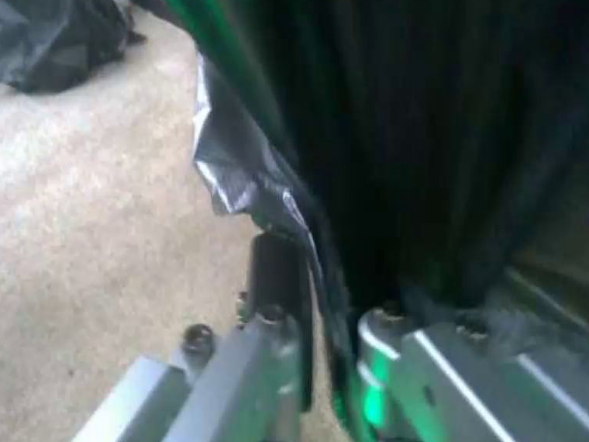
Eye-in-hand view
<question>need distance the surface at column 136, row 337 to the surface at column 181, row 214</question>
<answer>About 17 centimeters</answer>
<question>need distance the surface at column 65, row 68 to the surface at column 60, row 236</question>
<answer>About 41 centimeters</answer>
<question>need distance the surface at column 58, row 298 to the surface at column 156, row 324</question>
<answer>About 14 centimeters</answer>
